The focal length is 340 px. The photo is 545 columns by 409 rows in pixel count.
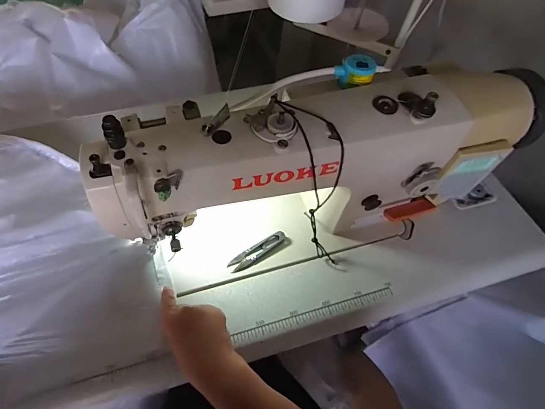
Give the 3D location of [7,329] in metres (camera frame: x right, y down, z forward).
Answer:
(-0.340, 0.161, 0.400)

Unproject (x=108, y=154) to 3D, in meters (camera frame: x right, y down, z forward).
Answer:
(-0.169, -0.051, 0.330)

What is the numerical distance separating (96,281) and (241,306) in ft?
0.703

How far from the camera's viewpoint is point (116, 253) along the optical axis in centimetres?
49.4

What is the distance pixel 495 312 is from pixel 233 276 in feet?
1.777

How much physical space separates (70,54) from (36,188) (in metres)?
0.511

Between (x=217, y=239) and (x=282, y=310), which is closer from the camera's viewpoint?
(x=282, y=310)

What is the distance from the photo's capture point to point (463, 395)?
28.88 inches

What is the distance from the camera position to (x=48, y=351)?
1.347 ft

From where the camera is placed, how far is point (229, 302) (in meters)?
0.490

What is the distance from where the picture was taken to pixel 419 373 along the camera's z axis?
73.9 cm

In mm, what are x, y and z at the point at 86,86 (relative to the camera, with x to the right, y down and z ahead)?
(-482, -306, 827)

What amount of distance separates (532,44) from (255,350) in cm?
90.2

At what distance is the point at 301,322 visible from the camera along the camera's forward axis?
493 mm

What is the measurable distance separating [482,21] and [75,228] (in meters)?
0.978

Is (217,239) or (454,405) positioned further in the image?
(454,405)

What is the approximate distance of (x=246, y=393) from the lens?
0.369 meters

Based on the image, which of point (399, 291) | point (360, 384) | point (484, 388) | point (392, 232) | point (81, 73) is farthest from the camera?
point (360, 384)

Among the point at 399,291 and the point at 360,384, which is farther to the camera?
the point at 360,384

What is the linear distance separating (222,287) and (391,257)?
27.1 cm

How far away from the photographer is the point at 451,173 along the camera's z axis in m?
0.502

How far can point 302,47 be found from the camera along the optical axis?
4.189 feet

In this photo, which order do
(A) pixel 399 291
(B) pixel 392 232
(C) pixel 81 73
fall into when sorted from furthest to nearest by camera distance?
1. (C) pixel 81 73
2. (B) pixel 392 232
3. (A) pixel 399 291
